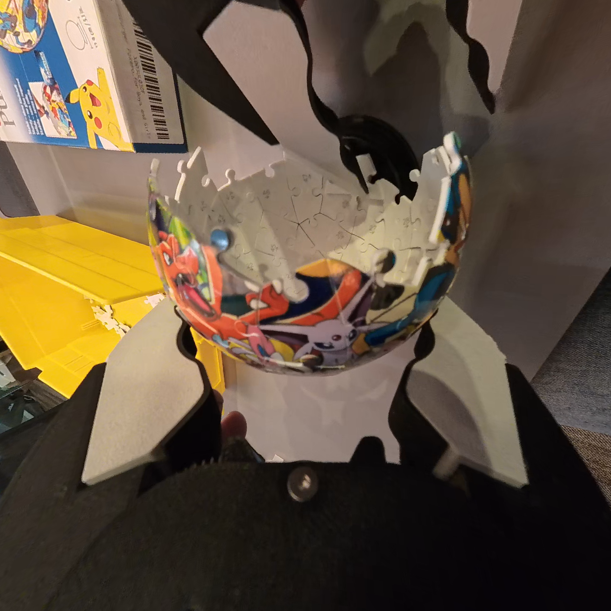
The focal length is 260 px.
<question>hey which is further back, the spot at (90, 231) or the spot at (491, 384)
Tell me briefly.</question>
<answer>Farther: the spot at (90, 231)</answer>
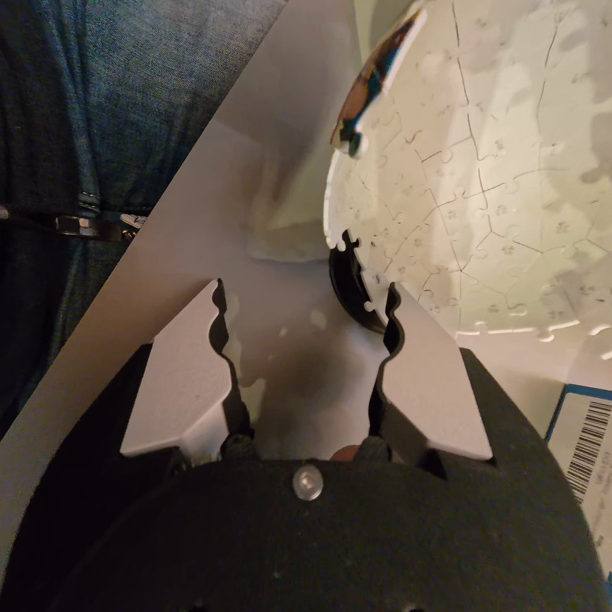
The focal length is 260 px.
<question>hey which is further back, the spot at (555, 153) or the spot at (248, 161)
Tell me briefly.</question>
<answer>Farther: the spot at (248, 161)</answer>
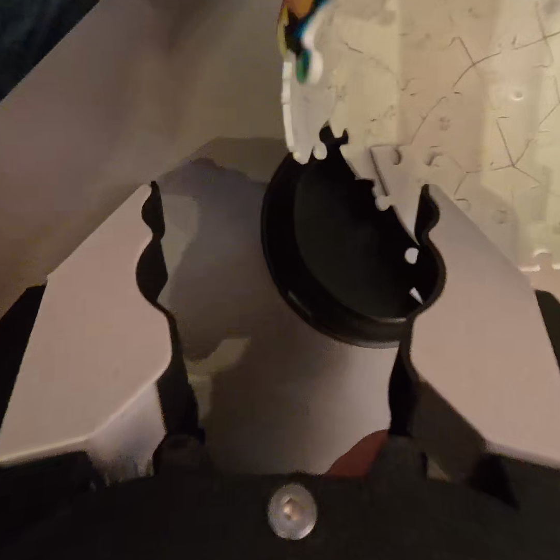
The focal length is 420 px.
<question>hey which is further back, the spot at (281, 235) or the spot at (518, 339)
Tell me briefly.</question>
<answer>Farther: the spot at (281, 235)</answer>
